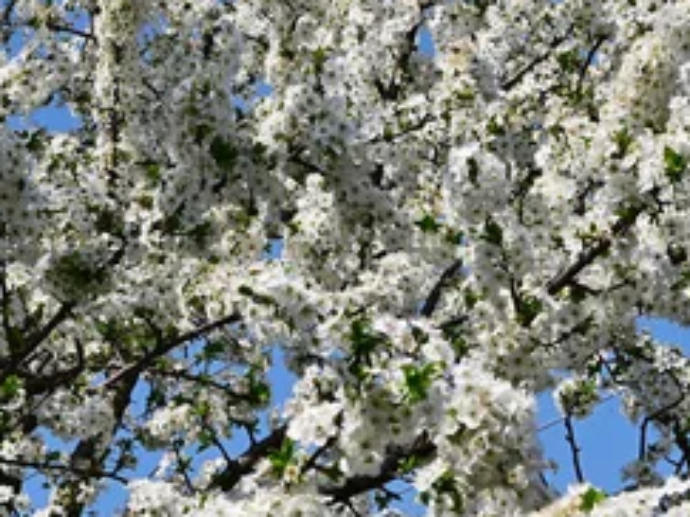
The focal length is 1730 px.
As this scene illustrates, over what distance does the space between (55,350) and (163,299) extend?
1.26m

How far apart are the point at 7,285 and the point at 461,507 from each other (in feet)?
9.67

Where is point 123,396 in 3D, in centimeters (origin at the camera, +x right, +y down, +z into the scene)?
(-104, 65, 806)

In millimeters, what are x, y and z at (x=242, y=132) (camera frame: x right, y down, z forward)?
(-375, -463, 6323)

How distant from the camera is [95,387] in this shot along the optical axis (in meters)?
7.18

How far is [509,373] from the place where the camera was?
19.2 ft

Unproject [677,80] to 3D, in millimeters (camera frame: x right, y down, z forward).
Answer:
(1235, -660, 6505)

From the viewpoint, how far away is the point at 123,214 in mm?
6835

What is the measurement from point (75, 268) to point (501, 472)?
2.15 metres

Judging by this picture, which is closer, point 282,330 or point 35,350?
point 282,330

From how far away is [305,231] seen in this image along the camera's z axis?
703cm

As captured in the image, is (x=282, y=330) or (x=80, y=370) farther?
(x=80, y=370)

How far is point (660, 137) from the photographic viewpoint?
243 inches

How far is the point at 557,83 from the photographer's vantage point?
8.15 m

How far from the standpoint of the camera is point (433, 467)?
4.61 metres

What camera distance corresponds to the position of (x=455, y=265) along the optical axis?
6716mm

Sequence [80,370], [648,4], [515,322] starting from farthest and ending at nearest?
[648,4], [80,370], [515,322]

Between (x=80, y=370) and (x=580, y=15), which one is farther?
(x=580, y=15)

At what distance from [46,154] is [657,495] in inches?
123

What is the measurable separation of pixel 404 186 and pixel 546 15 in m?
1.59

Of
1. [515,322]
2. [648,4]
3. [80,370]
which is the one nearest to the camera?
[515,322]

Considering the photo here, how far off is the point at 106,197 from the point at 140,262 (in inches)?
11.8

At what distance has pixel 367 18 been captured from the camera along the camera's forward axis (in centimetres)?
832
